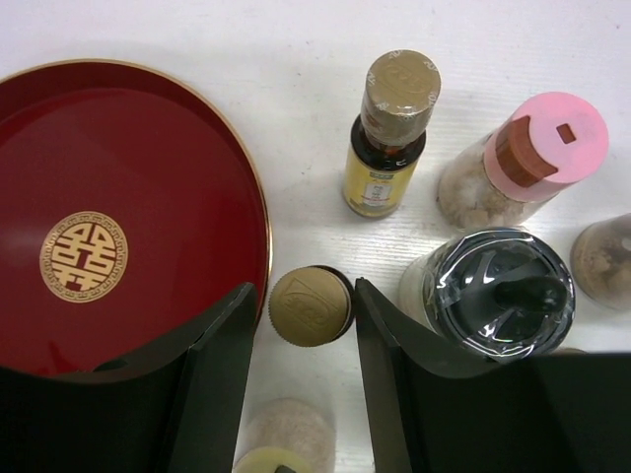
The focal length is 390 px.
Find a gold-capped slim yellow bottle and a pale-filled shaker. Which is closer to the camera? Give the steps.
Gold-capped slim yellow bottle: pixel (311, 305), depth: about 13.2 cm
Pale-filled shaker: pixel (603, 258), depth: about 24.6 cm
Comparison: 13.2 < 24.6
Answer: gold-capped slim yellow bottle
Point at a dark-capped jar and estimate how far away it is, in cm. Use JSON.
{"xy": [503, 291], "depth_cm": 15.7}
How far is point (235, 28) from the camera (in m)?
0.322
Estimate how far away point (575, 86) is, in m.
0.296
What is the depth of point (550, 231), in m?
0.280
